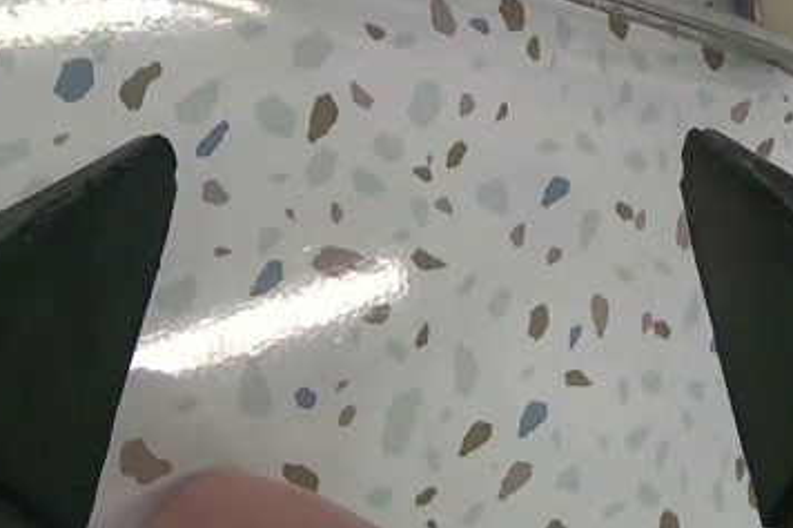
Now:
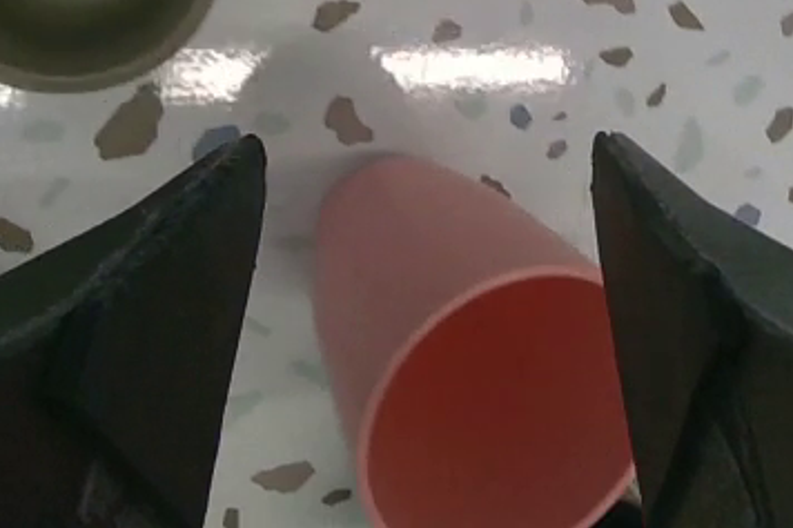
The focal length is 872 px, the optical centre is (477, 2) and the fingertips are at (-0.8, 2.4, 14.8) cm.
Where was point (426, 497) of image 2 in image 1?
out of view
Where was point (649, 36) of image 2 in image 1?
[400, 287]
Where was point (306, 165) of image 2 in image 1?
[115, 514]
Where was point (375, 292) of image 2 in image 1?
out of view
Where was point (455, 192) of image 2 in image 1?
[262, 496]
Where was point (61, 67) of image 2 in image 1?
out of view
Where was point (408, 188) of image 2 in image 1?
[217, 504]
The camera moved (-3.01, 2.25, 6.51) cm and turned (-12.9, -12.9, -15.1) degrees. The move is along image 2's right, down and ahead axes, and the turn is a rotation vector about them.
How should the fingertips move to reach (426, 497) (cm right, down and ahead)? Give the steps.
Same point in image 1: out of view, so can't triangulate
Depth ≈ 20.7 cm
Right of the camera = (x − centre x) × depth ÷ focal length = (426 − 477) × 20.7 ÷ 872 = -1.2 cm
Down from the camera = (y − centre y) × depth ÷ focal length = (497 − 2) × 20.7 ÷ 872 = 11.8 cm
Offset = (right, down, depth) − fingertips = (-1.2, 11.8, 20.7) − (-0.8, 2.4, 14.8) = (-0.4, 9.4, 5.9) cm
Between the fingers? no
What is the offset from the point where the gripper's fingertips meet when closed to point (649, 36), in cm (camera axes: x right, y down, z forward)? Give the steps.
Same point in image 1: (400, 287)
Lens distortion: small
Corrected for the turn = (400, 287) rotated by (12.9, 12.9, 15.1) degrees = (551, 79)
Disparity in x = 551 − 649 = -98 px
Pixels from centre = 551 − 477 = 74 px
Depth = (focal length × move right − pixels from centre × move ahead) ÷ disparity = (872 × (-3.01) − 74 × 6.51) ÷ (-98) = (-2624.72 − 481.74) ÷ (-98) = -3106.46 ÷ (-98) = 31.7 cm
Right of the camera = (x − centre x) × depth ÷ focal length = (649 − 477) × 31.7 ÷ 872 = 6.3 cm
Down from the camera = (y − centre y) × depth ÷ focal length = (36 − 2) × 31.7 ÷ 872 = 1.2 cm
Offset = (right, down, depth) − fingertips = (6.3, 1.2, 31.7) − (-0.8, 2.4, 14.8) = (7.1, -1.2, 16.9) cm
Between the fingers? no
